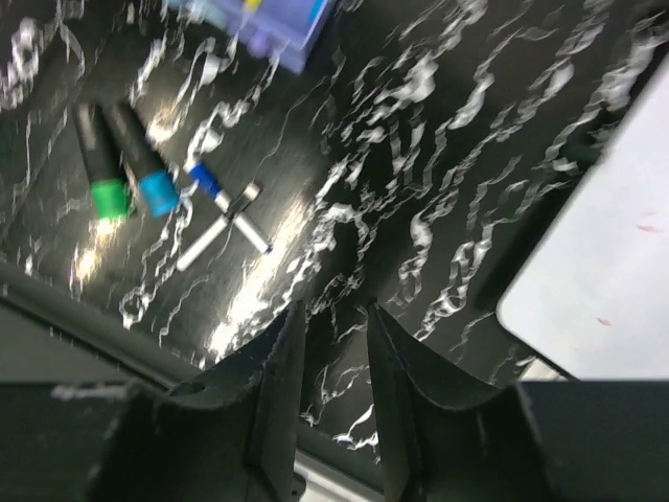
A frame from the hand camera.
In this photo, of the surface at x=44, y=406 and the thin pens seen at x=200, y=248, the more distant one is the thin pens seen at x=200, y=248.
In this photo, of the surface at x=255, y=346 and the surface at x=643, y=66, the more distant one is the surface at x=643, y=66.
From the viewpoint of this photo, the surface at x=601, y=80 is 37.9 centimeters away.
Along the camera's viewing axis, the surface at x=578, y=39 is 37.2 centimeters out.
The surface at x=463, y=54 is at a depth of 37.1 centimeters.
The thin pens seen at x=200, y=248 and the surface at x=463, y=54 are 30.3 centimeters apart.
